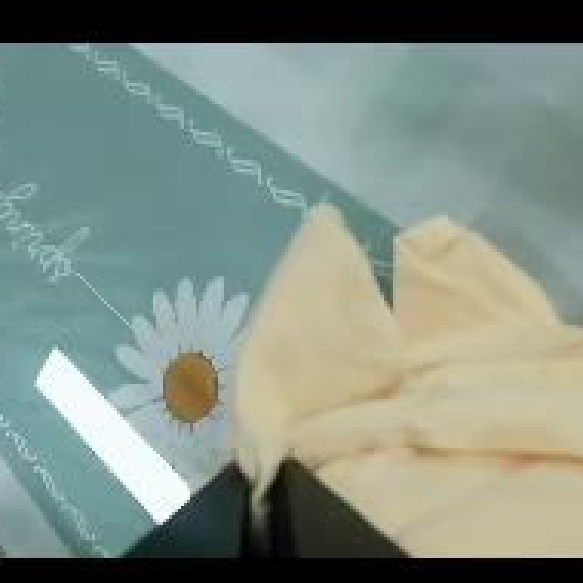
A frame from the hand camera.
From the camera's point of view, is the surface at x=556, y=176 more than 200 mm away? True or false?
=> true
What depth does the camera see the surface at x=532, y=130 at? Use a full sentence.
=> The surface at x=532, y=130 sits 302 mm from the camera.
Estimate how far from the lens the surface at x=366, y=234 is. Use a full sentence.
=> The surface at x=366, y=234 lies at roughly 333 mm from the camera.
